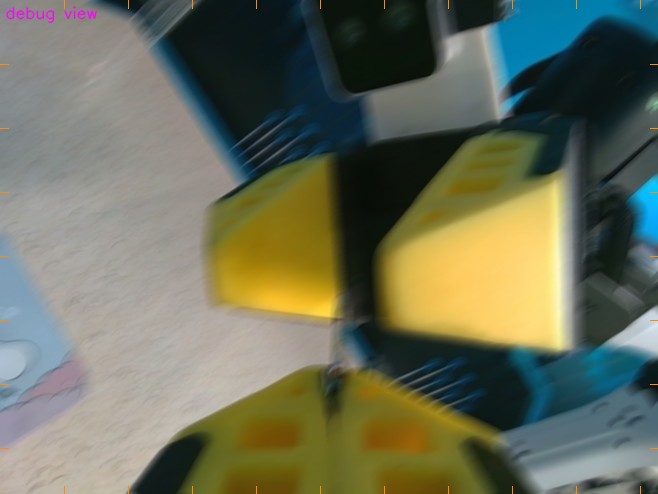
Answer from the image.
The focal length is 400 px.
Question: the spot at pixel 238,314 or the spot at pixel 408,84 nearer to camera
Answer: The spot at pixel 408,84 is closer to the camera.

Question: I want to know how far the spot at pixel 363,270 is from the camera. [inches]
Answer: It's about 6.0 in away.

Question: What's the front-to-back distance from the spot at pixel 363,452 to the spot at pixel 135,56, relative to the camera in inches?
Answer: The spot at pixel 135,56 is 21.1 in farther back.

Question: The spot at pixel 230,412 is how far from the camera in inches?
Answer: I'd say 2.8 in.

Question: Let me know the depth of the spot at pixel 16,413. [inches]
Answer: It's 7.4 in away.

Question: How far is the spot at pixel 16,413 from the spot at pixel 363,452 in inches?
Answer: Best guess: 8.1 in.

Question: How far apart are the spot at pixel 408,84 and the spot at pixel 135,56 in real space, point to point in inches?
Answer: Best guess: 23.6 in.

